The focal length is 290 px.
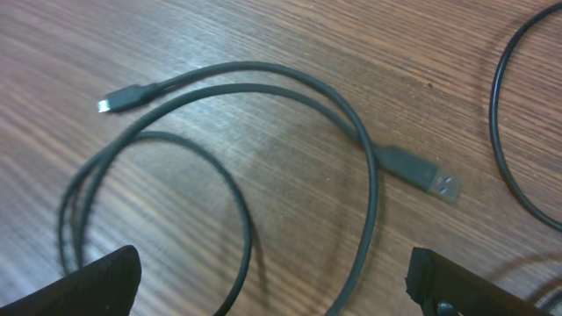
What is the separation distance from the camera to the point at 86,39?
19.4cm

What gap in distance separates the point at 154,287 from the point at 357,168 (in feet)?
0.427

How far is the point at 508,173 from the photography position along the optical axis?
14.1 cm

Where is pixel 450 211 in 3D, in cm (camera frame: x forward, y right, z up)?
(14.3, 8.7, -2.8)

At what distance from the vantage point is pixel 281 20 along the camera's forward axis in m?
0.175

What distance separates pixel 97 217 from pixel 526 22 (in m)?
0.267

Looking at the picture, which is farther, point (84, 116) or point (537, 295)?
point (84, 116)

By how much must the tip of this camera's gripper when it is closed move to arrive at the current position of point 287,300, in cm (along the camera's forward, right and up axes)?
(5.2, 0.5, -3.9)

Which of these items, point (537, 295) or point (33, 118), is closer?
point (537, 295)

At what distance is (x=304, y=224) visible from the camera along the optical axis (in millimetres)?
152

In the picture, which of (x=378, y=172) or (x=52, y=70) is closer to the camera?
(x=378, y=172)

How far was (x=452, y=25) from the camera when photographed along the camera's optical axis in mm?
160

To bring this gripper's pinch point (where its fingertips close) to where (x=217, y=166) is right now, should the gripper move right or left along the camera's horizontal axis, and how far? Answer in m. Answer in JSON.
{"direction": "left", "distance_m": 0.034}

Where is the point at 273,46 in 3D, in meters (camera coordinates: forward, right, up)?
(0.173, -0.003, 0.067)

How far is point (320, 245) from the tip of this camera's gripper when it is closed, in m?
0.060

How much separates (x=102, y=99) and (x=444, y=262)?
0.667 feet

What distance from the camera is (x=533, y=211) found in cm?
13.6

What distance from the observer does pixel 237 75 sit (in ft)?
0.567

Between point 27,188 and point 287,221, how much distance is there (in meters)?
0.168

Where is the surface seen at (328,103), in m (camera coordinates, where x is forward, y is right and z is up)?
(0.162, 0.029, 0.031)

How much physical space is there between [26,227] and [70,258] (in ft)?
0.124

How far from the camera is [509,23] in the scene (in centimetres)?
15.5

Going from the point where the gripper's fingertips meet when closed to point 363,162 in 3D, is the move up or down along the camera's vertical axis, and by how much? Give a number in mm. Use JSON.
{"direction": "up", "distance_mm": 32}

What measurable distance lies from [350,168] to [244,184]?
59 millimetres

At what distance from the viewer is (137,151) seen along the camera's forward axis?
0.569 ft
